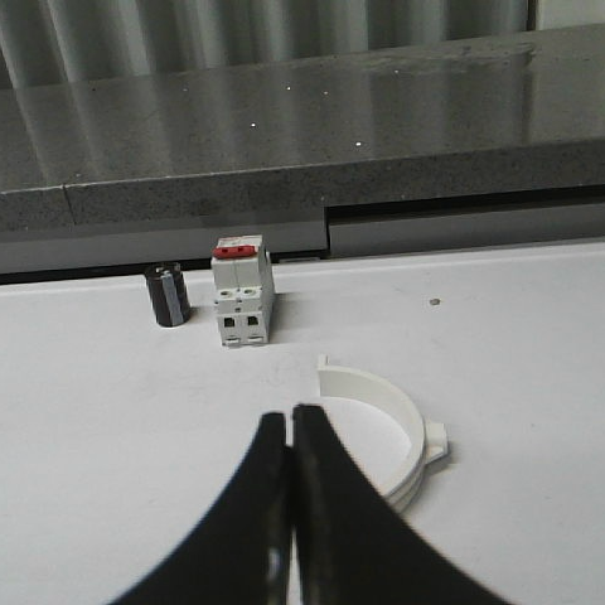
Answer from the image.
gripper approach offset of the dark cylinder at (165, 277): 36 cm.
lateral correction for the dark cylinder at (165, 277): Left.
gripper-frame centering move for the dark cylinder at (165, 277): 10 cm left / 9 cm down.
